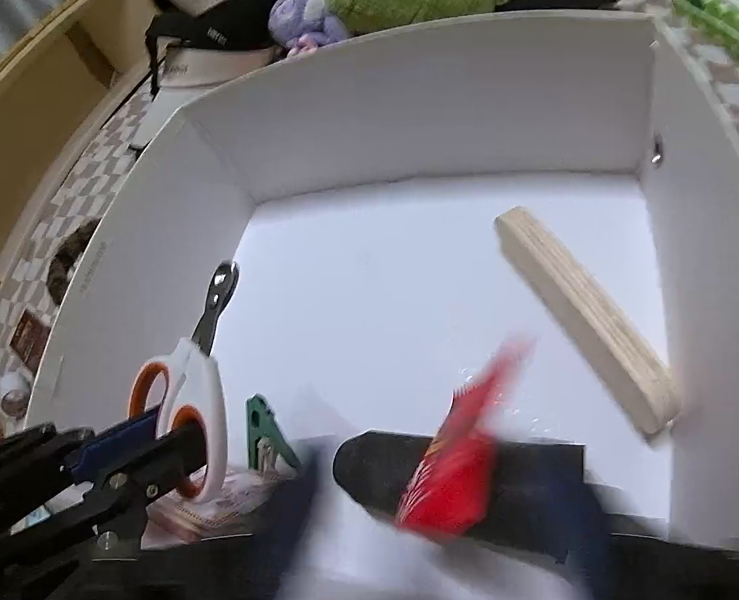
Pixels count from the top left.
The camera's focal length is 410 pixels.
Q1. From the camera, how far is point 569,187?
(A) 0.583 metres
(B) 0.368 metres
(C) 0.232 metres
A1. C

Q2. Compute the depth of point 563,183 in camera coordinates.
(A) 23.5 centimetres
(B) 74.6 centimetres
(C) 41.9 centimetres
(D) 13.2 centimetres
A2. A

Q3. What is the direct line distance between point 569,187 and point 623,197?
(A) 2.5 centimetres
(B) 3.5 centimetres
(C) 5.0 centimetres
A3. B

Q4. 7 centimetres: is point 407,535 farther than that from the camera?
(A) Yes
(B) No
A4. A

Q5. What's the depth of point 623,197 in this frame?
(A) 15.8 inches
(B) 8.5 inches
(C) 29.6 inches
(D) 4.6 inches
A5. B

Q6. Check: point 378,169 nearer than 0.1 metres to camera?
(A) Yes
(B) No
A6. B

